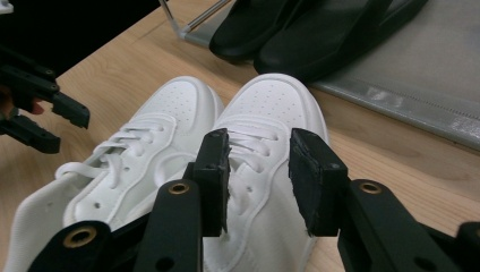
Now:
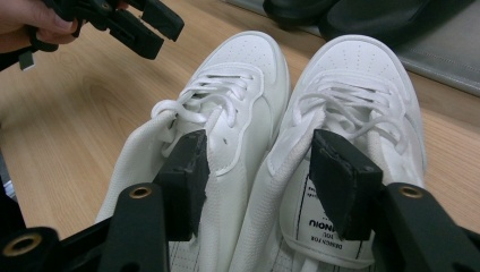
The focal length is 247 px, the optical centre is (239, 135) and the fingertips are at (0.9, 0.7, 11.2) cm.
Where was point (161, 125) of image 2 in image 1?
[58, 188]
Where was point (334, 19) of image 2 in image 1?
[265, 55]
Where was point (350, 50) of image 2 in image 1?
[262, 90]
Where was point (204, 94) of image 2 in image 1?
[119, 148]
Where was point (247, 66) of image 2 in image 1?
[164, 116]
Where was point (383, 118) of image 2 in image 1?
[250, 171]
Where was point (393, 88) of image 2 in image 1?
[284, 132]
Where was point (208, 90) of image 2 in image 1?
[118, 145]
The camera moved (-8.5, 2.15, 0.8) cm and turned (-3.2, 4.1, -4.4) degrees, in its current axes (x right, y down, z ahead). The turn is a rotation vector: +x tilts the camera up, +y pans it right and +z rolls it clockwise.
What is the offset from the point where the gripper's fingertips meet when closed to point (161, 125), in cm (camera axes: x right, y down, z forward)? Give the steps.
Match in image 1: (58, 188)
Lens distortion: small
Without the rotation = (58, 188) rotated by (3.2, -4.1, 4.4) degrees = (28, 161)
Shift in x = 28 - 161 = -133 px
Pixels from centre = 28 - 239 = -211 px
Depth = (focal length · move right - pixels from centre · move ahead) / shift = (247 · (-8.5) - (-211) · 0.8) / (-133) = (-2099.5 - (-168.8)) / (-133) = -1930.7 / (-133) = 14.5 cm
Right of the camera = (x - centre x) · depth / focal length = (161 - 239) · 14.5 / 247 = -4.6 cm
Down from the camera = (y - centre y) · depth / focal length = (125 - 135) · 14.5 / 247 = -0.6 cm
Offset = (right, down, depth) - fingertips = (-4.6, -0.6, 14.5) - (0.9, 0.7, 11.2) = (-5.5, -1.3, 3.3) cm
Between the fingers? no
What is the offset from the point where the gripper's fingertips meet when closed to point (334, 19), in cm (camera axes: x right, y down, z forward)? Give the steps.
Match in image 1: (265, 55)
Lens distortion: small
Without the rotation = (265, 55) rotated by (3.2, -4.1, 4.4) degrees = (254, 42)
Shift in x = 254 - 334 = -80 px
Pixels from centre = 254 - 239 = 15 px
Depth = (focal length · move right - pixels from centre · move ahead) / shift = (247 · (-8.5) - 15 · 0.8) / (-80) = (-2099.5 - 12) / (-80) = -2111.5 / (-80) = 26.4 cm
Right of the camera ≈ 10.3 cm
Down from the camera ≈ -12.5 cm
Offset = (right, down, depth) - fingertips = (10.3, -12.5, 26.4) - (0.9, 0.7, 11.2) = (9.4, -13.2, 15.2) cm
Between the fingers? no
